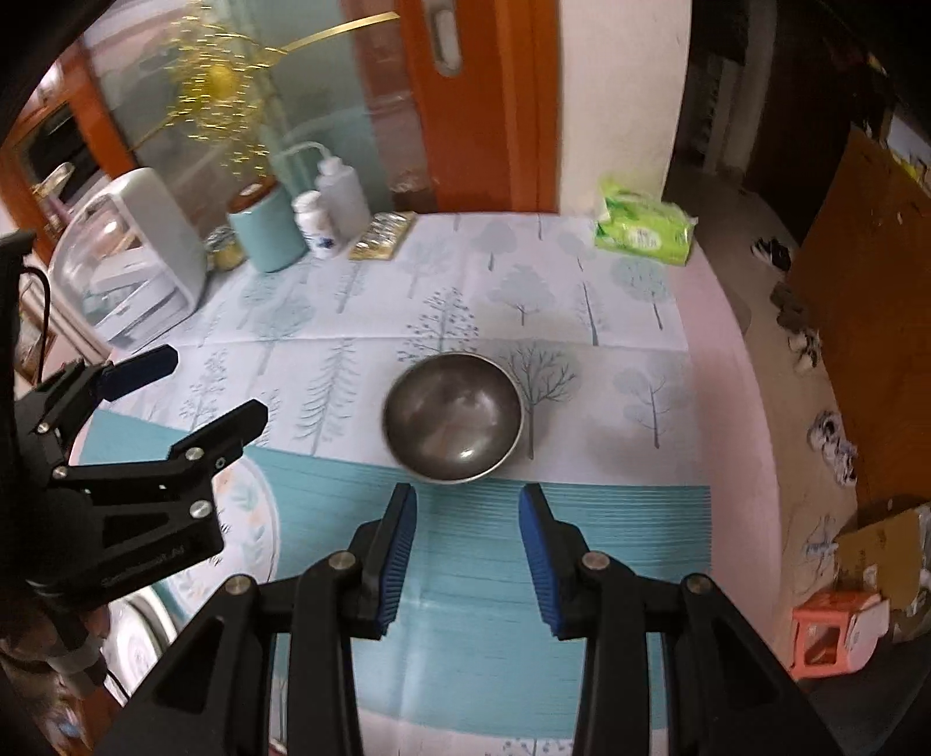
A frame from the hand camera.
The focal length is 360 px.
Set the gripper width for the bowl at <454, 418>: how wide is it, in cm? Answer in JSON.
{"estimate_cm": 10.9}
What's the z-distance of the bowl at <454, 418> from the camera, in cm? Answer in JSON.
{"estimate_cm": 29.0}
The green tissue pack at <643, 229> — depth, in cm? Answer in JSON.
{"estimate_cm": 37.8}
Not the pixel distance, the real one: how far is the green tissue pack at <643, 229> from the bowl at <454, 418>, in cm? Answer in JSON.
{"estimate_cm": 34.4}
